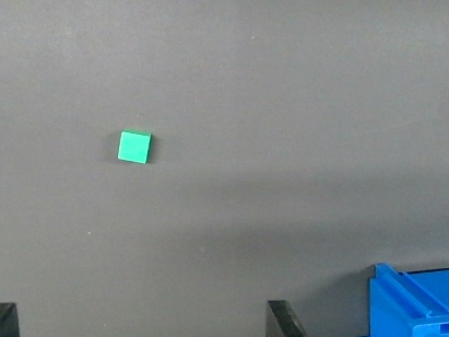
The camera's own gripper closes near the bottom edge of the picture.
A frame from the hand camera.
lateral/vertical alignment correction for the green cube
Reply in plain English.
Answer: Before approaching the green cube, the arm must first move 3.7 cm left and 5.9 cm up.
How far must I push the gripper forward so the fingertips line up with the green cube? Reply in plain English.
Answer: Looking down the gripper's axis, the fingertips are behind the green cube by 39.9 cm.
